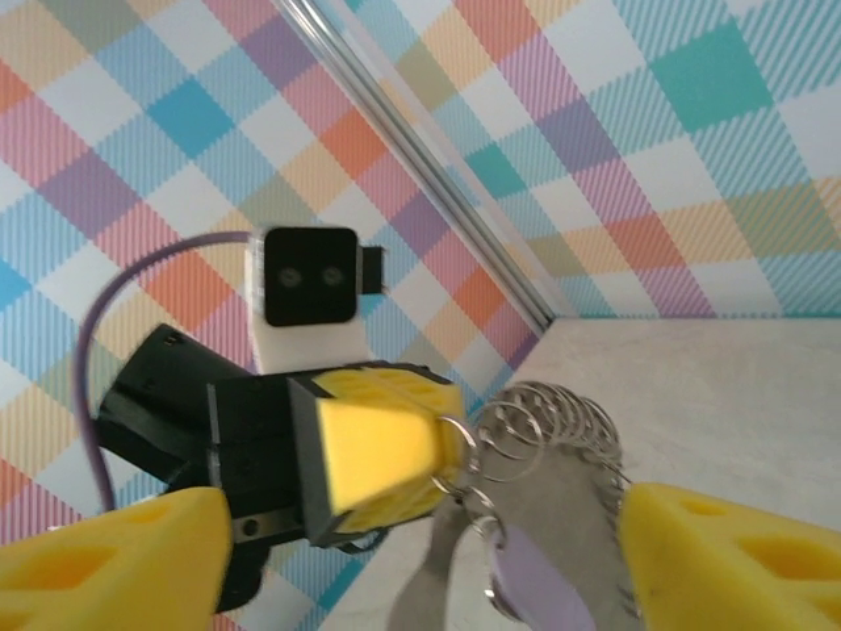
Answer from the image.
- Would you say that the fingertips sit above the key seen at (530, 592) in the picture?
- Yes.
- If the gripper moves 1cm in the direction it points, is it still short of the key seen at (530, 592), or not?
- Yes.
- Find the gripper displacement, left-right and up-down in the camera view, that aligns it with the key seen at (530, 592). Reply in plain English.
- Aligning the claw with the key seen at (530, 592) in the gripper's frame takes 3.0cm right and 5.5cm down.
